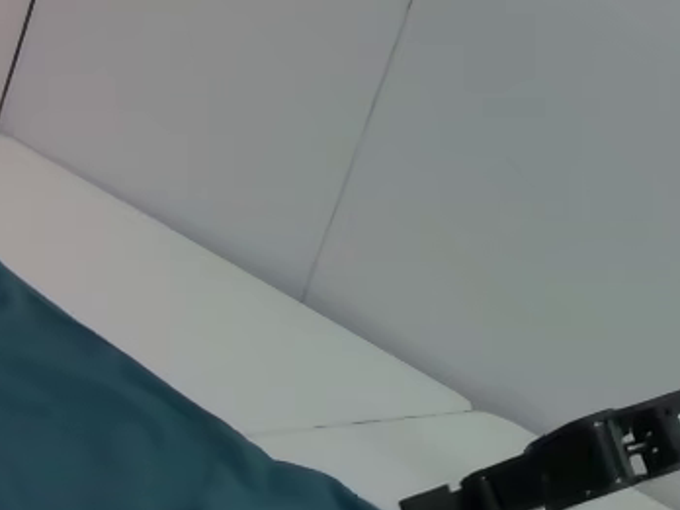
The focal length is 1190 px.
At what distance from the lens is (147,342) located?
0.720m

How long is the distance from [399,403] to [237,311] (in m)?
0.147

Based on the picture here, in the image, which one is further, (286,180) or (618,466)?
(286,180)

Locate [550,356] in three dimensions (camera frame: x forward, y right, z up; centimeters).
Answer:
(85.7, 15.3, -7.4)

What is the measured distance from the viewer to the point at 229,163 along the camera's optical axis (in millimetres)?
1031

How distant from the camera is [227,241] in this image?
3.376 feet

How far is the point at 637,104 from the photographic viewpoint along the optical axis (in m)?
0.830

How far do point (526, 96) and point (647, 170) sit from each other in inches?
4.37

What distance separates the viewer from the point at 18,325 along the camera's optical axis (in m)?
0.639

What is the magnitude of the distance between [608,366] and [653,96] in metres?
0.191

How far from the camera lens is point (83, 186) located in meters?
1.077

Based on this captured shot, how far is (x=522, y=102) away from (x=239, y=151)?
265 mm

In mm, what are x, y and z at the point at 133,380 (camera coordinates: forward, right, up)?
(624, -107, -65)

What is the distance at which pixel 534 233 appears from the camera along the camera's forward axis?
869mm

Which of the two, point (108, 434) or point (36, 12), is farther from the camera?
point (36, 12)

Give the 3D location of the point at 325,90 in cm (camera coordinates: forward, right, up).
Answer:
(98.1, -1.2, 13.4)

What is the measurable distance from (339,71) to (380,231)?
5.40 inches

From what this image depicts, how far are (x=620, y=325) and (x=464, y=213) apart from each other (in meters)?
0.151

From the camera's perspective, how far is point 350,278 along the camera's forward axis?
0.960 meters

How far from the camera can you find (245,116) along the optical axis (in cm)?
102.4

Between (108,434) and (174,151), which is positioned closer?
(108,434)

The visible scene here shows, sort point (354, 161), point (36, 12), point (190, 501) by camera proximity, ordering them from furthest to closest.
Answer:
point (36, 12) → point (354, 161) → point (190, 501)

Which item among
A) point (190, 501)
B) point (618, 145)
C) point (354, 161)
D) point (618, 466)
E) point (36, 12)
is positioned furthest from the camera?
point (36, 12)
